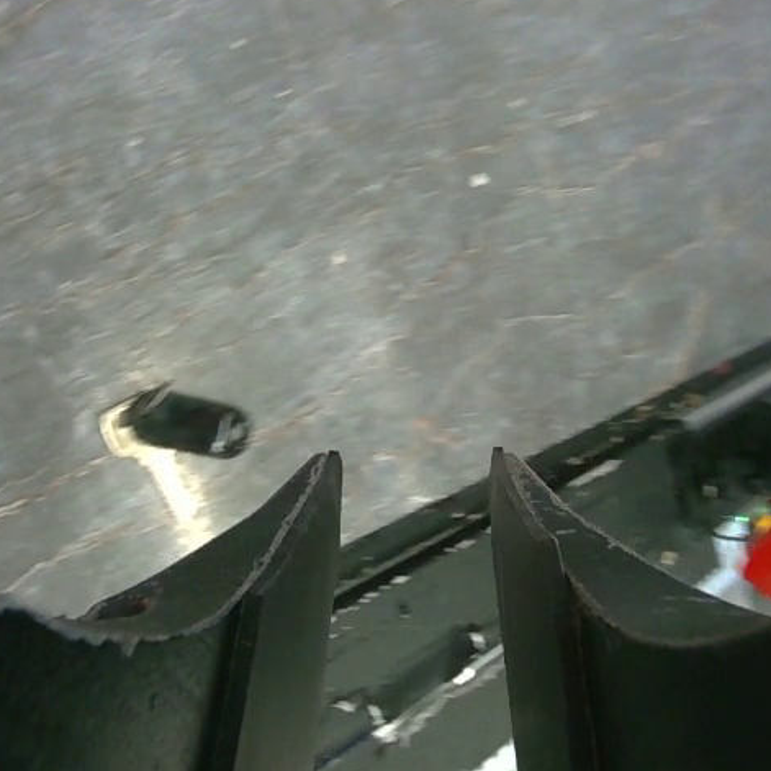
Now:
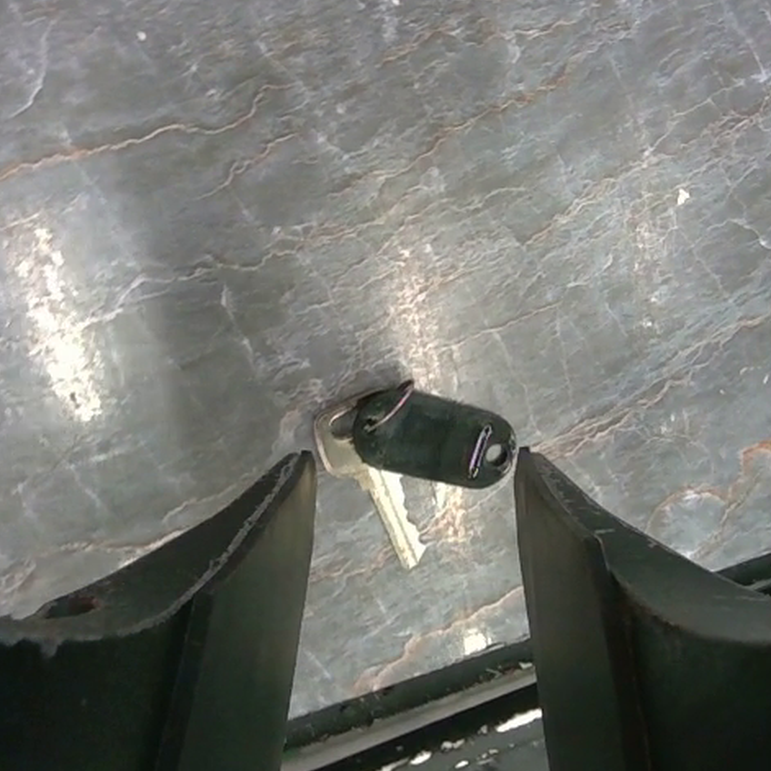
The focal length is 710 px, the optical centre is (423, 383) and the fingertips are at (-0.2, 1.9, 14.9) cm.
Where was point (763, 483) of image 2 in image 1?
[429, 447]
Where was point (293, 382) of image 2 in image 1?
[84, 389]
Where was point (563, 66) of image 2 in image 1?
[249, 181]
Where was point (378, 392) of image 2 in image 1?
[147, 393]
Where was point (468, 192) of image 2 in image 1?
[197, 258]
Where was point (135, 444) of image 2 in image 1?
out of view
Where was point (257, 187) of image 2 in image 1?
[49, 257]
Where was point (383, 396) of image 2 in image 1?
[151, 397]
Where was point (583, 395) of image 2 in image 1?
[293, 390]
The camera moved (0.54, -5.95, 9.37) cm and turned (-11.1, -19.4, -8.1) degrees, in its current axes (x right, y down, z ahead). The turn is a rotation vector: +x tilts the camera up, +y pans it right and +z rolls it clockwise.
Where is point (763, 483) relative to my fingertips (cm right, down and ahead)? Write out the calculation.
Same point in image 1: (429, 447)
Lens distortion: small
With the camera's turn undone = (429, 447) rotated by (11.1, 19.4, 8.1) degrees = (680, 326)
Parallax in y = 326 - 483 = -157 px
Pixels from centre = 326 - 383 = -57 px
Depth = (focal length * move down - pixels from centre * move ahead) / parallax = (710 * (-5.95) - (-57) * 9.37) / (-157) = (-4224.5 - (-534.09)) / (-157) = -3690.41 / (-157) = 23.5 cm
Right of the camera = (x - centre x) * depth / focal length = (763 - 423) * 23.5 / 710 = 11.3 cm
Down from the camera = (y - centre y) * depth / focal length = (483 - 383) * 23.5 / 710 = 3.3 cm
Offset = (right, down, depth) - fingertips = (11.3, 3.3, 23.5) - (-0.2, 1.9, 14.9) = (11.5, 1.4, 8.6) cm
If I closed now, would that point be between the fingertips? no
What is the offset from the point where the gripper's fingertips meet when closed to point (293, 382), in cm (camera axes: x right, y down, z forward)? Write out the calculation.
Same point in image 1: (84, 389)
Lens distortion: small
With the camera's turn undone = (84, 389) rotated by (11.1, 19.4, 8.1) degrees = (354, 227)
Parallax in y = 227 - 382 = -155 px
Pixels from centre = 227 - 383 = -156 px
Depth = (focal length * move down - pixels from centre * move ahead) / parallax = (710 * (-5.95) - (-156) * 9.37) / (-155) = (-4224.5 - (-1461.72)) / (-155) = -2762.78 / (-155) = 17.8 cm
Right of the camera = (x - centre x) * depth / focal length = (293 - 423) * 17.8 / 710 = -3.3 cm
Down from the camera = (y - centre y) * depth / focal length = (382 - 383) * 17.8 / 710 = 0.0 cm
Offset = (right, down, depth) - fingertips = (-3.3, 0.0, 17.8) - (-0.2, 1.9, 14.9) = (-3.1, -1.9, 2.9) cm
If I closed now, would that point be between the fingertips? no
